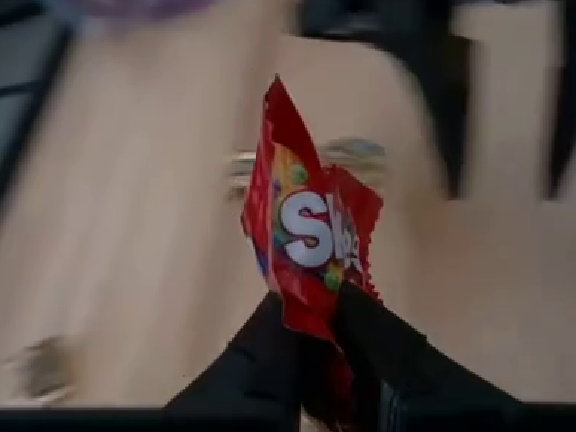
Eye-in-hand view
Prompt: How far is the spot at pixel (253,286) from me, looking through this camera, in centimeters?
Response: Roughly 31.1 centimeters from the viewpoint.

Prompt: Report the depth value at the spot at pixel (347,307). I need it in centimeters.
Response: The spot at pixel (347,307) sits about 8.9 centimeters away.

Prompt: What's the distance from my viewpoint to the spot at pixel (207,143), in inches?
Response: It's about 15.3 inches away.

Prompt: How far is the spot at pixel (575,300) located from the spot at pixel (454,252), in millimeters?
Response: I get 61 millimeters.

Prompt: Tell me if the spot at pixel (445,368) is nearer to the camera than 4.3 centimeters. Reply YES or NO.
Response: NO

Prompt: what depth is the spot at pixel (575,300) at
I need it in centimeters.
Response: Roughly 24.2 centimeters.

